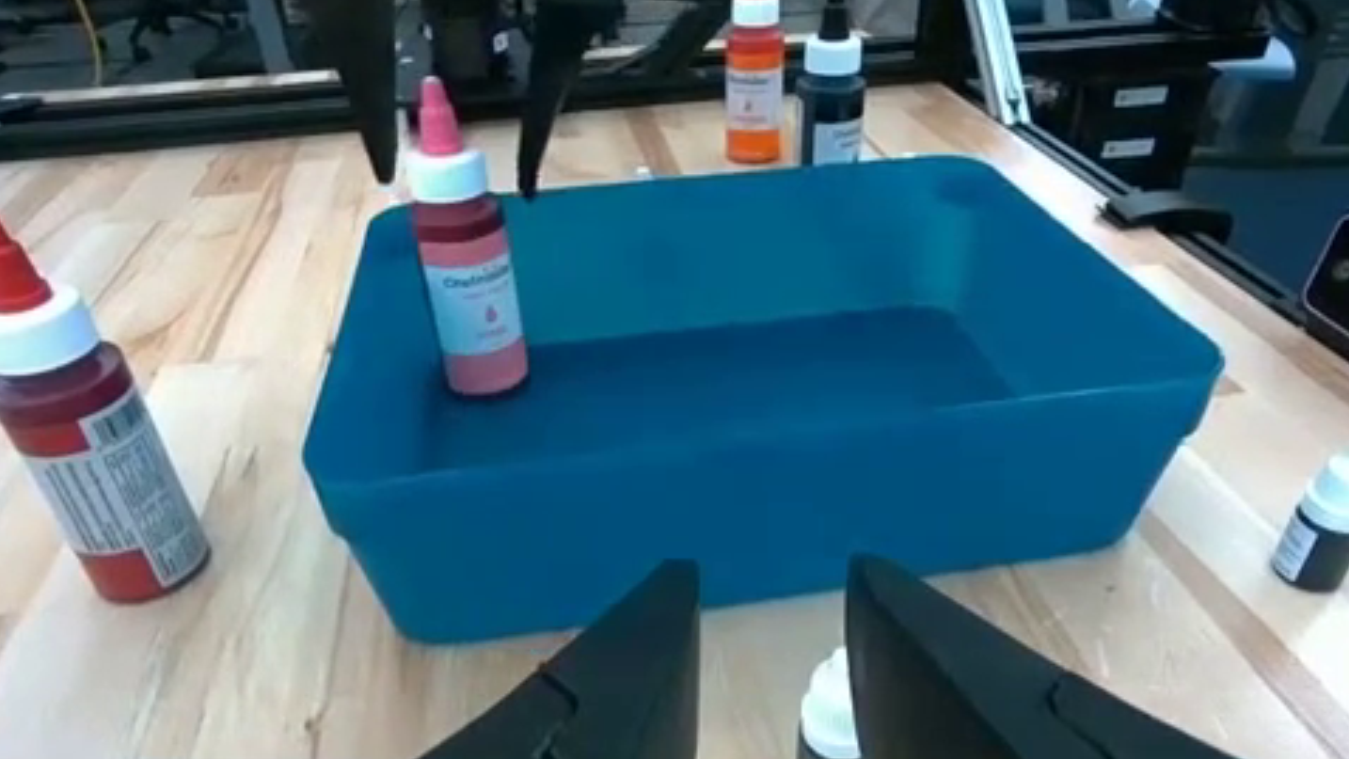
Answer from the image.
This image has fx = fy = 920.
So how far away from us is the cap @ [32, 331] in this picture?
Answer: 9.3 in.
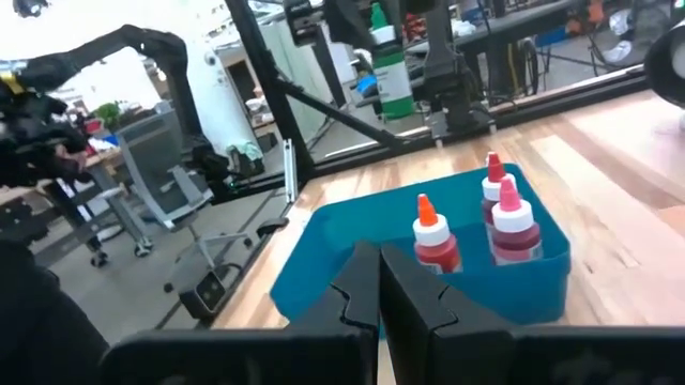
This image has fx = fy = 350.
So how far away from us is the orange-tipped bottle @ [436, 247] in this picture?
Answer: 10.8 in.
